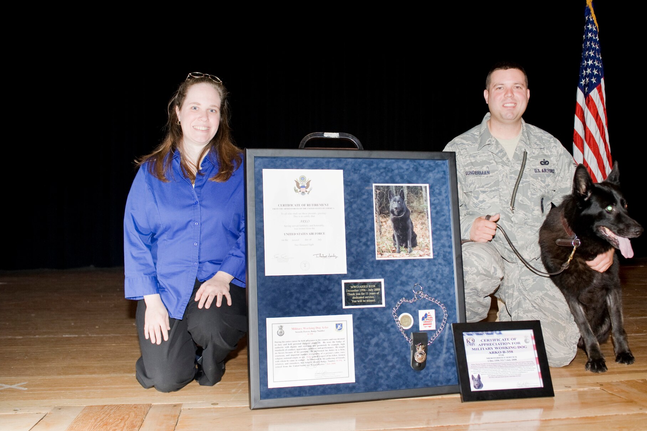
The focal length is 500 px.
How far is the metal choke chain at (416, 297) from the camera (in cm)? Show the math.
Endpoints: (398, 300), (439, 335)
Actual size ~ 17.3 cm
Size in the image = sqrt((439 - 398)**2 + (335 - 300)**2) = 54 px
Distance = focal length * actual size / size in the image = 500 * 17.3 / 54 = 160.2 cm
